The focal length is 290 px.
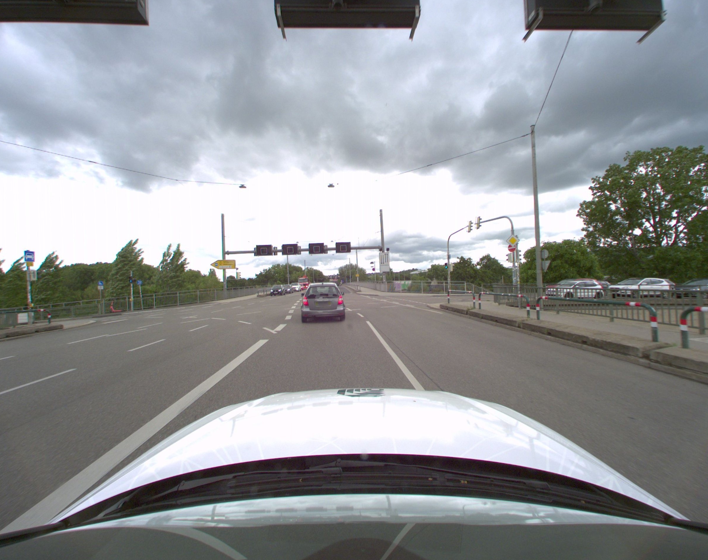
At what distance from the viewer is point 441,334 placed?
806cm

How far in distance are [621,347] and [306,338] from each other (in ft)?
22.9

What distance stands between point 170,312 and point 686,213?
56616 millimetres

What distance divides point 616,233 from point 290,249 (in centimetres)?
4865

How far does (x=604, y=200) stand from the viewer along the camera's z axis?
38.1 metres

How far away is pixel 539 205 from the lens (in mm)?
18948

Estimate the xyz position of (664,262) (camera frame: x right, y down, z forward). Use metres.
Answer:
(37.55, -2.15, 34.18)

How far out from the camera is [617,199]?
124 feet

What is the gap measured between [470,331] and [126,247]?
3342cm

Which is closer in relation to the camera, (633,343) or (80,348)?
(633,343)

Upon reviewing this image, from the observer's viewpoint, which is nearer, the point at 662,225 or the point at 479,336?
the point at 479,336

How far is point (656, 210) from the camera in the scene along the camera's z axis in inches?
1690

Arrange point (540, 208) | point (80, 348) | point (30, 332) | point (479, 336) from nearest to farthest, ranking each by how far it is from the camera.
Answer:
point (479, 336), point (80, 348), point (30, 332), point (540, 208)

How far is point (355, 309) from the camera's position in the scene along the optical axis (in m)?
15.9

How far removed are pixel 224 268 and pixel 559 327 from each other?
34.3 meters

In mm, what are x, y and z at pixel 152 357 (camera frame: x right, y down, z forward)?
(-4503, 1714, 6421)

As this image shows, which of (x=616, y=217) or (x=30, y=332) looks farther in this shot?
(x=616, y=217)

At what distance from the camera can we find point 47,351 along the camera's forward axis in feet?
26.3

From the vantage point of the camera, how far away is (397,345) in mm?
6742

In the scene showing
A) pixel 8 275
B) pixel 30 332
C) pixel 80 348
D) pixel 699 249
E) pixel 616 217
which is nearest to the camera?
pixel 80 348

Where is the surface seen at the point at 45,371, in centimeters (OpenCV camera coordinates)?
(-625, 182, 585)

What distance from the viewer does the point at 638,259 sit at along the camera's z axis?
39.7m

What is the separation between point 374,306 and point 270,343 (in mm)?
10681
